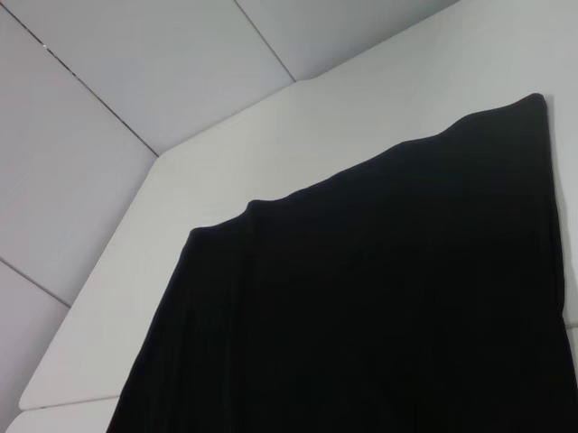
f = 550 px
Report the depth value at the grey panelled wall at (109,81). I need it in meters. 1.011 m
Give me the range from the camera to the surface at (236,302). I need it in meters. 0.623 m
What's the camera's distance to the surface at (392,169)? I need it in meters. 0.597 m
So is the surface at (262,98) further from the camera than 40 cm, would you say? yes
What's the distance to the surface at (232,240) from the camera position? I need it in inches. 28.6 in
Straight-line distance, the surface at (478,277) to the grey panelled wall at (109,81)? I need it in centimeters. 81.0 cm
